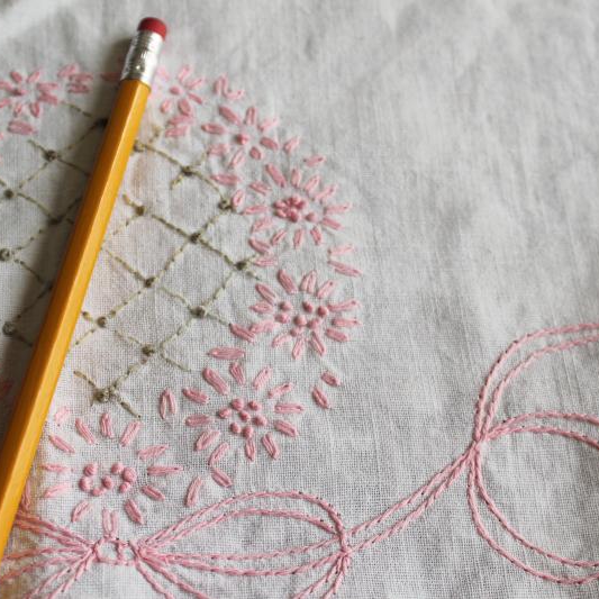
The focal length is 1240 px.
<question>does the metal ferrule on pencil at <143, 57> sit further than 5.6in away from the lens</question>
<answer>yes</answer>
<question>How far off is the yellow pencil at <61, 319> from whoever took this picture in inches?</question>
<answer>about 10.4in</answer>
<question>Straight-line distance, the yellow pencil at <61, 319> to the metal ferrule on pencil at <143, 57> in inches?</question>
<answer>about 2.8in</answer>
